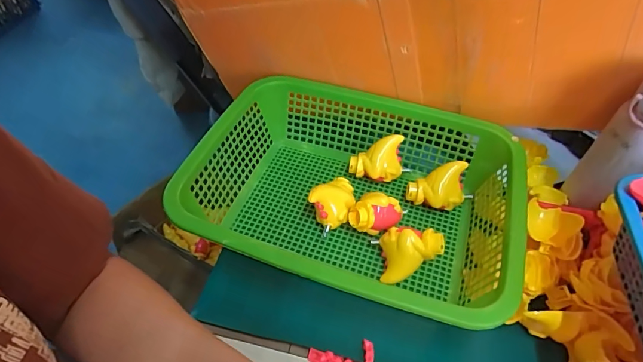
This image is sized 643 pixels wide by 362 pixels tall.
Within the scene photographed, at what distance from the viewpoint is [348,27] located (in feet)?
1.45

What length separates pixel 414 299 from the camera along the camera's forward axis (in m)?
0.34

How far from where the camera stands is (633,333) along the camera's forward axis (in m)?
0.36

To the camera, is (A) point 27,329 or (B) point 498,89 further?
(B) point 498,89

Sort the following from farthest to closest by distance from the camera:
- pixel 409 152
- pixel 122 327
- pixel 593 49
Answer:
pixel 409 152 > pixel 593 49 > pixel 122 327

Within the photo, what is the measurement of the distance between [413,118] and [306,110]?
14.4 cm

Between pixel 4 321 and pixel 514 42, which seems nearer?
pixel 4 321

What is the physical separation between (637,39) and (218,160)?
0.44 metres

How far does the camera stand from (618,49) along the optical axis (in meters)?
0.38

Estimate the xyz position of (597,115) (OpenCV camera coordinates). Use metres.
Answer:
(0.306, -0.072, 0.441)

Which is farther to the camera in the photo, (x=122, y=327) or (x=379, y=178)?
(x=379, y=178)

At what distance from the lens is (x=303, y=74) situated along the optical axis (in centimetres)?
53.9

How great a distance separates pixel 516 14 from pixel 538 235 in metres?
0.22

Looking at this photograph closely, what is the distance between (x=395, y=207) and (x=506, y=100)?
18.8 centimetres

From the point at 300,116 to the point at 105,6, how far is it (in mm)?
2088

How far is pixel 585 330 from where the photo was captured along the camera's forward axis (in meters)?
0.38

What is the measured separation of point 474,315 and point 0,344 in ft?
1.08

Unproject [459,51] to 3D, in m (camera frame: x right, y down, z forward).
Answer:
(0.158, -0.148, 0.455)

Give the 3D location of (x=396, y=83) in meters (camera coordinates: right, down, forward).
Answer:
(0.093, -0.121, 0.495)

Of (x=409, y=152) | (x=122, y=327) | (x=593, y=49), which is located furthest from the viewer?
(x=409, y=152)

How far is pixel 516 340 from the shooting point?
406 millimetres

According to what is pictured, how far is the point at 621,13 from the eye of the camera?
35.2 cm

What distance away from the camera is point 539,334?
394 mm
